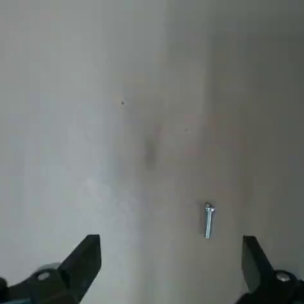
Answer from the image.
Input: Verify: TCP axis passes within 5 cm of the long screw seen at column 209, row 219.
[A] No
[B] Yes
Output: [B] Yes
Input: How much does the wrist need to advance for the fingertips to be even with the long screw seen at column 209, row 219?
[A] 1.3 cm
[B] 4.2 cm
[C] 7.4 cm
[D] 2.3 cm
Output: [C] 7.4 cm
